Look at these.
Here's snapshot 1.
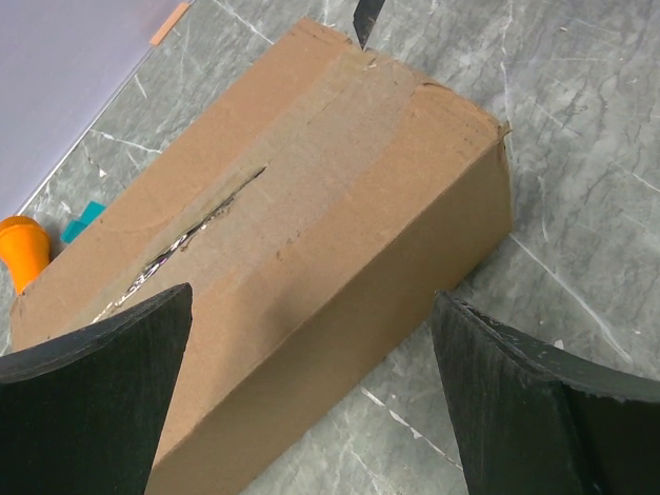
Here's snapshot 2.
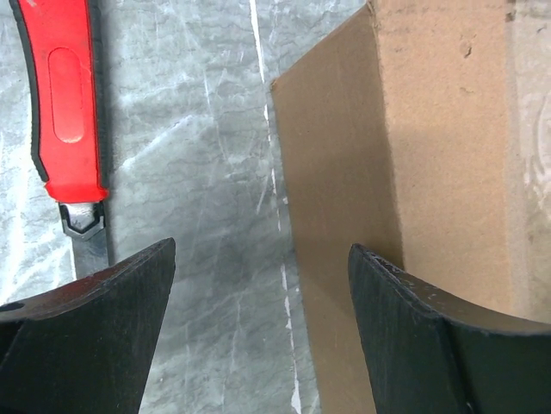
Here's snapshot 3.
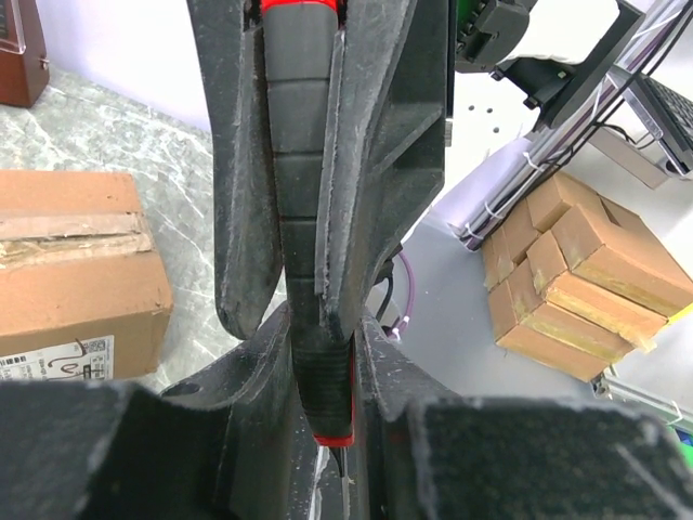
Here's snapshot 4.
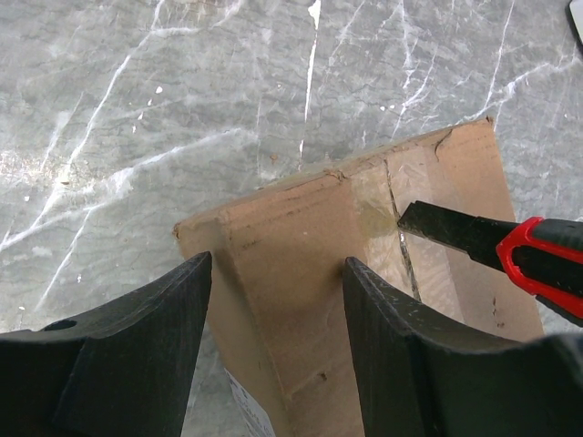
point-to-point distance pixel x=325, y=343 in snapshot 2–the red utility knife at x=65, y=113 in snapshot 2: 18.8cm
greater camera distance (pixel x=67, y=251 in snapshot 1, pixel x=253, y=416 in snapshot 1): pixel x=67, y=251 in snapshot 1
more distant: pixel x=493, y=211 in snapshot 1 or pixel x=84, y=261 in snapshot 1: pixel x=84, y=261 in snapshot 1
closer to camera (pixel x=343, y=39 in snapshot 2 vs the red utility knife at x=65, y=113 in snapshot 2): pixel x=343, y=39 in snapshot 2
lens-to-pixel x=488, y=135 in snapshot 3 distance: 42.5cm
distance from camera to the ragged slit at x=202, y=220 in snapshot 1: 22.1cm
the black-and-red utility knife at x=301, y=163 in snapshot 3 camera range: 9.7cm
